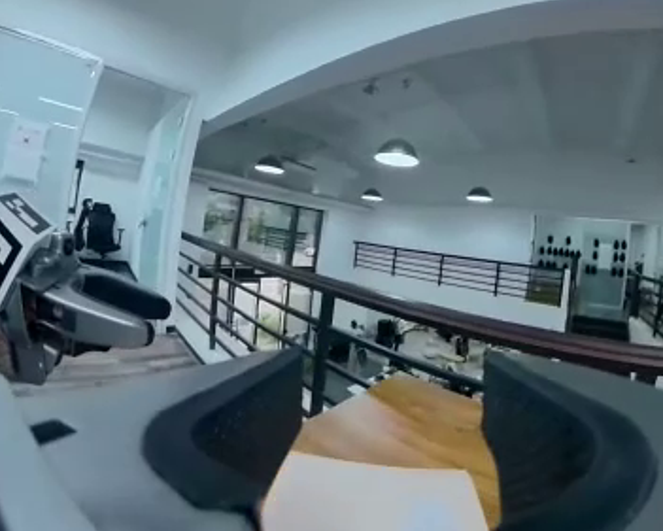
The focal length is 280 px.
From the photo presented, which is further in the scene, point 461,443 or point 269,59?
point 269,59

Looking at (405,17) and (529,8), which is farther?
(405,17)

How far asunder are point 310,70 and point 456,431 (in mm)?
1829

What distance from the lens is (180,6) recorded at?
6.894 feet

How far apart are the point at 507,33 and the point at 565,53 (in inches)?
99.68

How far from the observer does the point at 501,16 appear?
0.70 meters

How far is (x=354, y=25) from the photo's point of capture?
4.044 ft

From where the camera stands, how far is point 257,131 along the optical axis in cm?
568.2

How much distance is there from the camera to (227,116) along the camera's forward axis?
2.46 meters

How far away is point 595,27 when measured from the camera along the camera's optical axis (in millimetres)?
540

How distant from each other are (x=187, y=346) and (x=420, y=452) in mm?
2535

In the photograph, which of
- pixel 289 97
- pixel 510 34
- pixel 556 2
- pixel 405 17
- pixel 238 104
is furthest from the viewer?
pixel 238 104

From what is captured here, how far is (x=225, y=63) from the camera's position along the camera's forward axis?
2570 mm

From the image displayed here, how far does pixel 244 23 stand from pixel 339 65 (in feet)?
6.79

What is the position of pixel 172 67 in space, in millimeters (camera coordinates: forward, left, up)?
(2303, 1658, 1827)

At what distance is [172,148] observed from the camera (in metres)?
2.66

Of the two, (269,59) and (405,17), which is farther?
(269,59)

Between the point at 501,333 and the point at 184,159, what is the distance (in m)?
2.95

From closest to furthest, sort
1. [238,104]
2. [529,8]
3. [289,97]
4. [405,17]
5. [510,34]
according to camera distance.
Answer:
[529,8] < [510,34] < [405,17] < [289,97] < [238,104]

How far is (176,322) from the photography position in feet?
9.60

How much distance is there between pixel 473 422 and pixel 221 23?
12.351 ft

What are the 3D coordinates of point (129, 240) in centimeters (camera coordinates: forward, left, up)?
(489.6, 369.8, 31.6)

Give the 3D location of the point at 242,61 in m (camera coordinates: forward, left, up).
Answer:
(2.281, 0.924, 1.852)
